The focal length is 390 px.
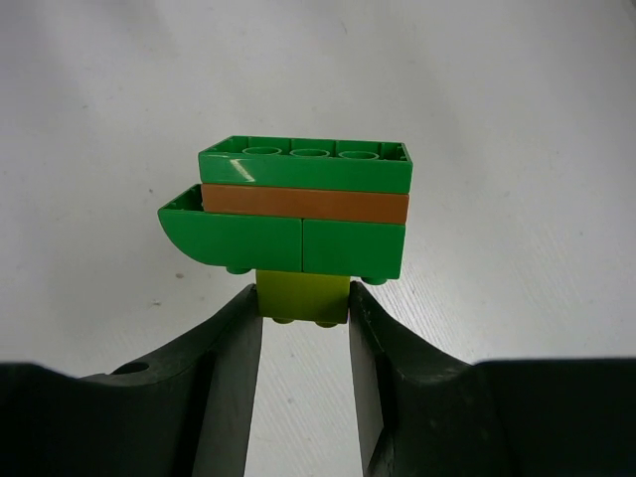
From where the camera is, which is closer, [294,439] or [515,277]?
[294,439]

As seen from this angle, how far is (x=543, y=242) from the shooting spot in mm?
343

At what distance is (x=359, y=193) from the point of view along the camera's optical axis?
118 millimetres

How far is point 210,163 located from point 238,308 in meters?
0.04

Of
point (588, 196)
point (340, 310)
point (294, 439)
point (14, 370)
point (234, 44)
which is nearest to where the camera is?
point (14, 370)

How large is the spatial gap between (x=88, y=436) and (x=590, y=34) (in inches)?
19.23

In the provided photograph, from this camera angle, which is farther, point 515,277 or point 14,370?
point 515,277

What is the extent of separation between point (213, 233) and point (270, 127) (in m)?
0.21

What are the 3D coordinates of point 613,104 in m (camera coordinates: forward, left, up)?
(0.368, -0.278, 0.129)

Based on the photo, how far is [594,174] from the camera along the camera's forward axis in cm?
35.7

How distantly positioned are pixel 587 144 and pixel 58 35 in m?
0.47

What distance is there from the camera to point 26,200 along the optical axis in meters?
0.29

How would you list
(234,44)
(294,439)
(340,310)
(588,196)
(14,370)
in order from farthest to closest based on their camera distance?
(588,196) → (234,44) → (294,439) → (340,310) → (14,370)

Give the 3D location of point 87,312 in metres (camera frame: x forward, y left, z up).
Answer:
(0.291, 0.174, -0.053)

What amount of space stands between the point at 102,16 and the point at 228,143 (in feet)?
0.89

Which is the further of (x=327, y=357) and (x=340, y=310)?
(x=327, y=357)

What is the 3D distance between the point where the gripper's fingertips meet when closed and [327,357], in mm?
177

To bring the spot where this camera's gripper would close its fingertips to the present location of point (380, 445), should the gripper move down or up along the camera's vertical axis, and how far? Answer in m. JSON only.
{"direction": "down", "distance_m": 0.019}

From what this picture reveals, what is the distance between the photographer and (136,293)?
0.30 meters

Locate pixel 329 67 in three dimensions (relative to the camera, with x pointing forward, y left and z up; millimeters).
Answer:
(335, -8, 149)

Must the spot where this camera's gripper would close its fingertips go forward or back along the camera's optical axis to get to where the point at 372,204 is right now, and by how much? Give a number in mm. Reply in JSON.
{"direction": "back", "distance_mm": 31}

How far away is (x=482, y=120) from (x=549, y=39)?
0.363 ft

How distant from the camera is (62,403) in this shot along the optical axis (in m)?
0.04

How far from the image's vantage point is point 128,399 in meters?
0.04

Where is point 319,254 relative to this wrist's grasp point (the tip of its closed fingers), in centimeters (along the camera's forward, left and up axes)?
(-2.3, -0.5, 1.5)

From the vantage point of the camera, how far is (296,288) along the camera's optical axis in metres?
0.13

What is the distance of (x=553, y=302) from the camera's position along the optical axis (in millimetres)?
339
